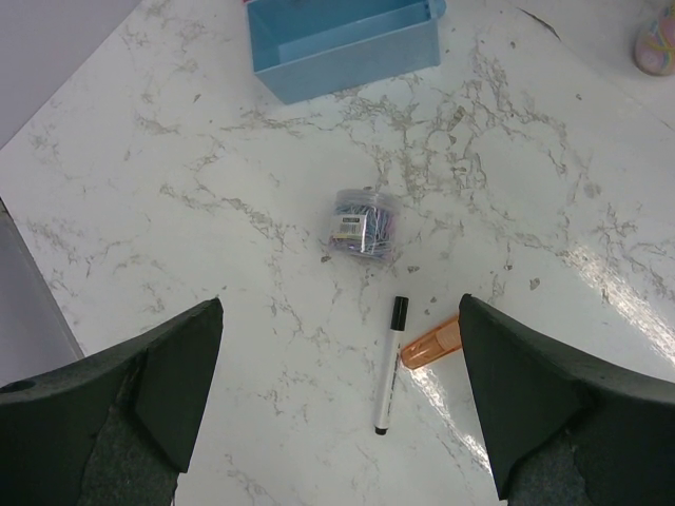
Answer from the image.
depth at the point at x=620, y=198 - 342 mm
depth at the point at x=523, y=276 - 355 mm
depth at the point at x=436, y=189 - 386 mm
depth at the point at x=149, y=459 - 94 mm
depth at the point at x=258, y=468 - 395 mm
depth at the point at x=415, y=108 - 402 mm
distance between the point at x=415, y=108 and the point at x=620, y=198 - 198 mm
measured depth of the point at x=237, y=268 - 431 mm
